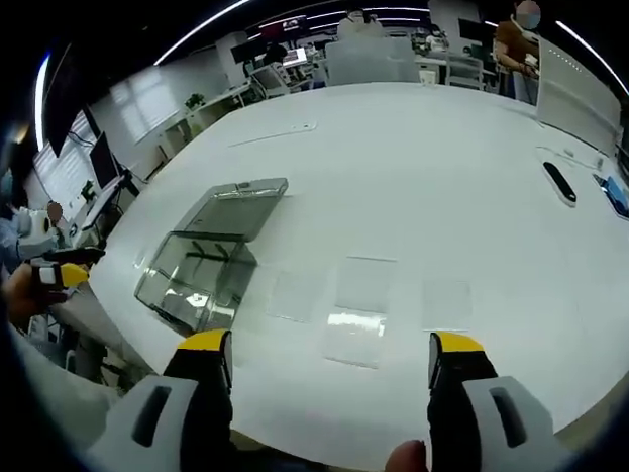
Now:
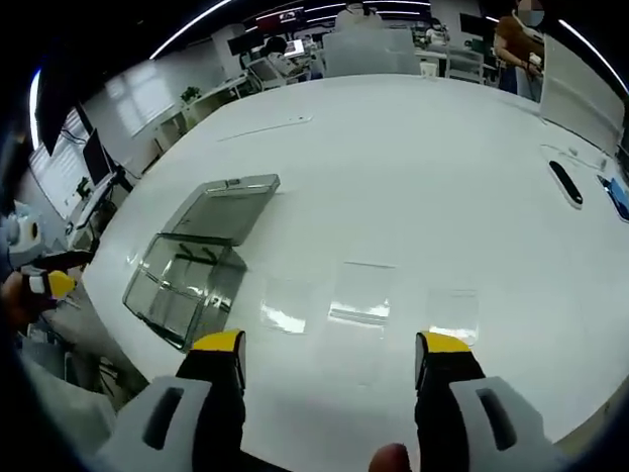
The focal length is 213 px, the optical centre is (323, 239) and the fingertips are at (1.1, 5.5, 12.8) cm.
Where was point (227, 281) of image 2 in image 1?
[238, 275]
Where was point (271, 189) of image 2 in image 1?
[279, 192]
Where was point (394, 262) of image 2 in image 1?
[393, 257]
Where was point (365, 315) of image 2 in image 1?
[367, 305]
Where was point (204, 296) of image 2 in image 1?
[215, 289]
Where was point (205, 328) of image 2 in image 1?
[216, 319]
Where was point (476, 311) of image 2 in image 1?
[471, 305]
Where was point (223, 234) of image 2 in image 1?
[236, 231]
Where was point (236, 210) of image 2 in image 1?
[247, 211]
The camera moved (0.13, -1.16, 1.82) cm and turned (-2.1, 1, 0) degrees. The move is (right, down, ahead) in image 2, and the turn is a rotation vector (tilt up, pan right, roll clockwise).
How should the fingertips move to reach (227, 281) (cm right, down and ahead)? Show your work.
Match in image 1: (238, 275)
Lens distortion: too large to triangulate
Depth: about 19.2 cm
Right of the camera: about -9.5 cm
Down from the camera: about 4.2 cm
From the fingertips = (right, down, depth) - fingertips = (-9.5, 4.2, 19.2) - (1.1, 5.5, 12.8) = (-10.6, -1.3, 6.4) cm
Would closing now pinch that exact spot? no
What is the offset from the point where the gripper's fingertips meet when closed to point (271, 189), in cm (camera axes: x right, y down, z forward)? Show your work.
Match in image 1: (279, 192)
Lens distortion: small
With the camera's turn undone = (279, 192) rotated by (2.1, -1, 0) degrees = (275, 184)
Disparity in y = 184 - 189 = -5 px, too small to triangulate
Depth: about 25.7 cm
Right of the camera: about -6.6 cm
Down from the camera: about -6.2 cm
From the fingertips = (right, down, depth) - fingertips = (-6.6, -6.2, 25.7) - (1.1, 5.5, 12.8) = (-7.7, -11.7, 12.9) cm
Would closing now pinch that exact spot? no
